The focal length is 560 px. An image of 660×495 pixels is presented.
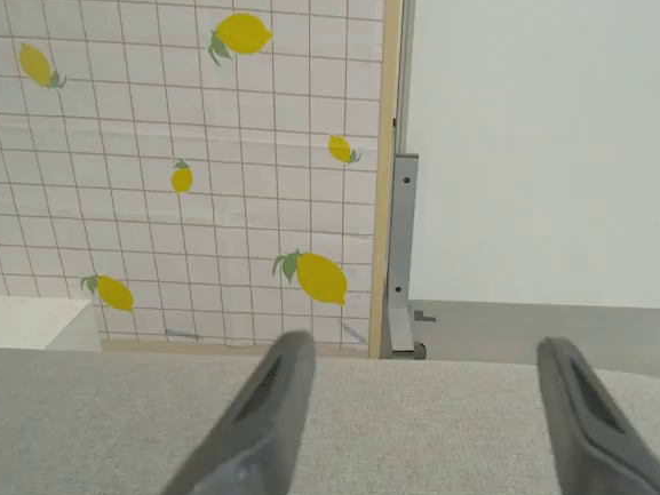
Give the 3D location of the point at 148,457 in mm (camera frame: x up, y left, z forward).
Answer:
(-120, 102, 324)

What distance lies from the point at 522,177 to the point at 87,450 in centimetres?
88.4

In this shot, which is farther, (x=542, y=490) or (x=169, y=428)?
(x=169, y=428)

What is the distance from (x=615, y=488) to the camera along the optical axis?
0.069m

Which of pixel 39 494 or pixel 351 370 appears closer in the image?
pixel 39 494

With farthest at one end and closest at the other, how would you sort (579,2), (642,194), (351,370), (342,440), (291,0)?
(642,194), (579,2), (291,0), (351,370), (342,440)

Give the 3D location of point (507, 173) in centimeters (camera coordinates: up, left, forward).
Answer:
(13.6, -32.6, 102.1)

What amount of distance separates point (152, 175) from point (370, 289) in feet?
1.223

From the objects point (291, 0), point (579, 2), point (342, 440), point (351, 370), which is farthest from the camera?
point (579, 2)

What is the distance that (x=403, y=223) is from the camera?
105.9 cm

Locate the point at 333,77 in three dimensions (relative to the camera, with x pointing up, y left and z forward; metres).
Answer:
(0.235, -0.008, 0.813)

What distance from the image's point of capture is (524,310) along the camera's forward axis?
1.135m

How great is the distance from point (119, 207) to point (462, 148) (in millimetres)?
578

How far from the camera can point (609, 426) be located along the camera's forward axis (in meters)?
0.079

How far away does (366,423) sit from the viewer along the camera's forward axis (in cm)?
35.5

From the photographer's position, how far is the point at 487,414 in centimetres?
36.6

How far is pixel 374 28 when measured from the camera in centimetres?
78.4

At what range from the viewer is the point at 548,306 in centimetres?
112.1

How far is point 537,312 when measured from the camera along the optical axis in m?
1.133

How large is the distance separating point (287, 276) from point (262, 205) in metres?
0.123

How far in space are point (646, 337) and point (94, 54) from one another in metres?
1.137

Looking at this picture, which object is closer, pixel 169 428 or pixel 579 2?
pixel 169 428

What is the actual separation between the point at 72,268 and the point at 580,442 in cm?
99.5
